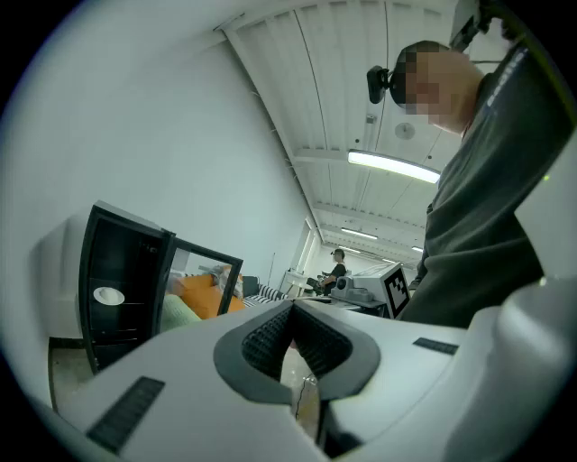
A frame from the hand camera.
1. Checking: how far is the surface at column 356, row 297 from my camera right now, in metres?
0.16
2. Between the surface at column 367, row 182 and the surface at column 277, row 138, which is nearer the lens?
surface at column 277, row 138
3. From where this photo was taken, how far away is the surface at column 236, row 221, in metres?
1.62
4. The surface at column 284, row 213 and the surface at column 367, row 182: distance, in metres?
1.81
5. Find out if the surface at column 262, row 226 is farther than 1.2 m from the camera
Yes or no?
Yes
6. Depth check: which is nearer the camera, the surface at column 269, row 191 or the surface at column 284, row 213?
surface at column 269, row 191
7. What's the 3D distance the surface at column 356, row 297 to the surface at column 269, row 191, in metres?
2.14
